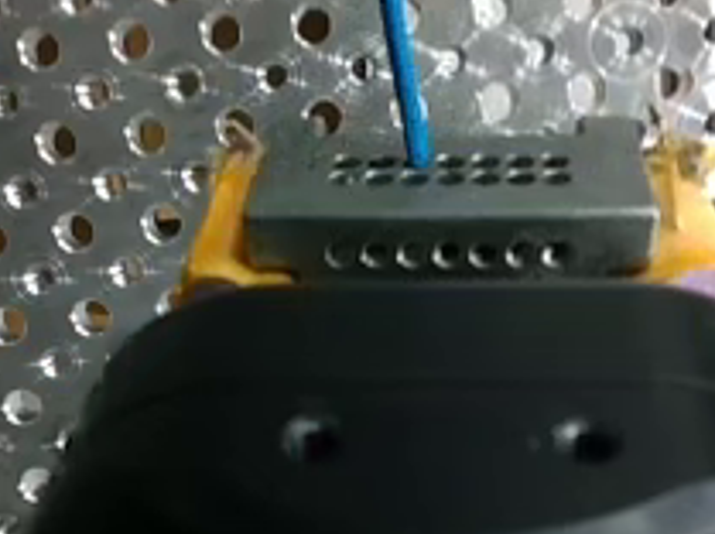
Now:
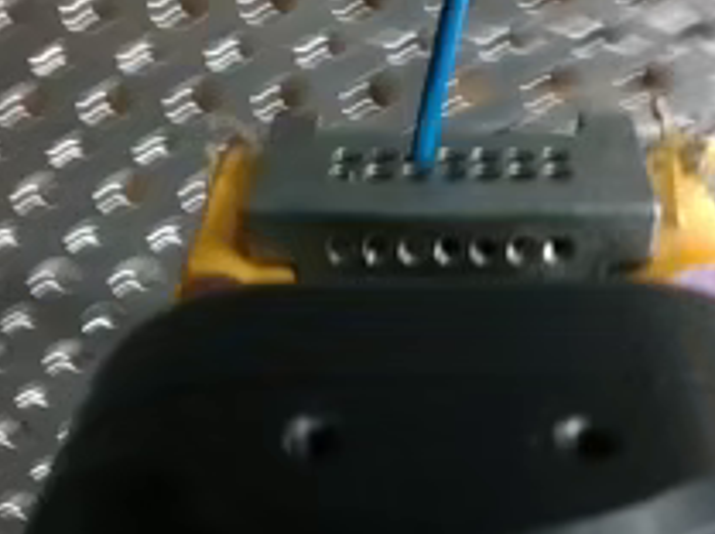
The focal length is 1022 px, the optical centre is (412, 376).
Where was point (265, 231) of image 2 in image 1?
moved
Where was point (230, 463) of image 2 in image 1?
on the gripper
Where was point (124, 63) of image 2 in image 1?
out of view
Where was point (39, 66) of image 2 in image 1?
out of view
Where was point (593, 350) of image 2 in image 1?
on the gripper
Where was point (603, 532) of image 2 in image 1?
on the gripper
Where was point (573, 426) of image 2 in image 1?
on the gripper
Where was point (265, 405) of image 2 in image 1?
on the gripper
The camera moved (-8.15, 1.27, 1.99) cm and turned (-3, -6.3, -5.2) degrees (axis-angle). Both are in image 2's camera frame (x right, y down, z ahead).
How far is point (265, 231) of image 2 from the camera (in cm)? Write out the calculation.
Match in image 1: it moved, so can't triangulate
Depth ≈ 12.2 cm
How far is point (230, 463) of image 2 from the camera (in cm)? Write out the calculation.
Match in image 1: it moves with the camera, so can't triangulate
Depth ≈ 7.6 cm
